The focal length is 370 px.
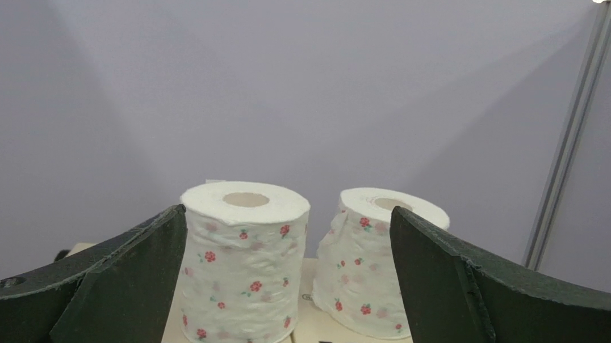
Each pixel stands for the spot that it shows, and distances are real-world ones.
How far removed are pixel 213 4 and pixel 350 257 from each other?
1.433 feet

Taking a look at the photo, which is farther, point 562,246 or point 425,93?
point 562,246

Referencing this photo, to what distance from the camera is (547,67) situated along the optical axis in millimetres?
851

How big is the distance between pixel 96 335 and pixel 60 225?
1.903 ft

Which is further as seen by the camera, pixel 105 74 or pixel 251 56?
pixel 251 56

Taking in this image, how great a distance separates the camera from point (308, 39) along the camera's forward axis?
2.058 ft

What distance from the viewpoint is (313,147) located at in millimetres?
681

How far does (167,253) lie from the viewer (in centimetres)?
12.4

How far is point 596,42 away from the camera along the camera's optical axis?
0.868 m

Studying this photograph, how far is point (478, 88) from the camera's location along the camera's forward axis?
794mm

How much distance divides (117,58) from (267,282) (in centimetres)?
42.7

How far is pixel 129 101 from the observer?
547mm

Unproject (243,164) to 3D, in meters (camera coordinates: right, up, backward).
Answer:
(-0.108, 0.012, -0.639)

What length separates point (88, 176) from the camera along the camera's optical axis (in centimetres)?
54.9

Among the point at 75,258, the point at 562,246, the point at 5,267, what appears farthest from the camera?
the point at 562,246

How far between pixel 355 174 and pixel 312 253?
17.9cm

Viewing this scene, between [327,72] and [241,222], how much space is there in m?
0.455

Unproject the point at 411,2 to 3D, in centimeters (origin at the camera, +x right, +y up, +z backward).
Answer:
(19.5, 31.1, -68.2)

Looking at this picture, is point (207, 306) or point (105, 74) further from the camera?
point (105, 74)

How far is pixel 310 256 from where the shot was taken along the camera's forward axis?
736mm

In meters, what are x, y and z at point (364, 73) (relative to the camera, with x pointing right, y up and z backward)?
(0.108, 0.181, -0.683)

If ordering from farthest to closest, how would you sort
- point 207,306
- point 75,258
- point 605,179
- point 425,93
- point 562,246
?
point 562,246 → point 605,179 → point 425,93 → point 207,306 → point 75,258

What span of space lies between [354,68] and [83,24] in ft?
1.430
